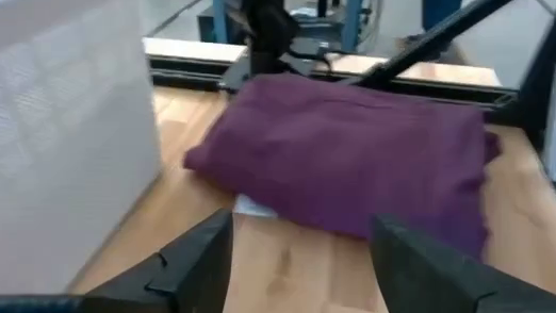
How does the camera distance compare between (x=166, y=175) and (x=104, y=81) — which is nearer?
(x=104, y=81)

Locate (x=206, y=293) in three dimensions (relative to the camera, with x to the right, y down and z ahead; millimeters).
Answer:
(-16, 31, 76)

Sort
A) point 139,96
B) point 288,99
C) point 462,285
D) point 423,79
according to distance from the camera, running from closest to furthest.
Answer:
point 462,285 → point 139,96 → point 288,99 → point 423,79

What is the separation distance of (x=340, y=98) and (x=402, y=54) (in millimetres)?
117

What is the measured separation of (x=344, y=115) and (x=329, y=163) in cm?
8.2

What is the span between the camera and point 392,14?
3.316m

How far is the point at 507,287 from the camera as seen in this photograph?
2.40 inches

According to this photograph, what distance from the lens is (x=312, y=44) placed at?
616mm

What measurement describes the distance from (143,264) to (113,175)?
0.300m

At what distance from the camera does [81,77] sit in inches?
10.84

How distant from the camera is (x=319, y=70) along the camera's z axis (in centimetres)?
55.0

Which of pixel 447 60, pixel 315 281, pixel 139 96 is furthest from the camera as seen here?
pixel 447 60

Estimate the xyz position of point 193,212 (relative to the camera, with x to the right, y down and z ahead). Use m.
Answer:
(-0.089, 0.059, 0.358)

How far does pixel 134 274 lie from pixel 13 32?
0.225 metres

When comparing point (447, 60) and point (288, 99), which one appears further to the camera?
point (447, 60)

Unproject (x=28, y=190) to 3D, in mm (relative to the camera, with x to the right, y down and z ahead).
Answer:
(-181, 24, 246)

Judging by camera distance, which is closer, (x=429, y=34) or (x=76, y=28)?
(x=76, y=28)

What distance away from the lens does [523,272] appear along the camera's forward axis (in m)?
0.301

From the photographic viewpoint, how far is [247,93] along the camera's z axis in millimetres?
418

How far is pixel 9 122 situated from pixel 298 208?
0.780ft

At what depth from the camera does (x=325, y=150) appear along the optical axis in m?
0.344

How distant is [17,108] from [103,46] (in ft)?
0.311

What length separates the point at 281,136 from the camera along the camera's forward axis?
35.7cm
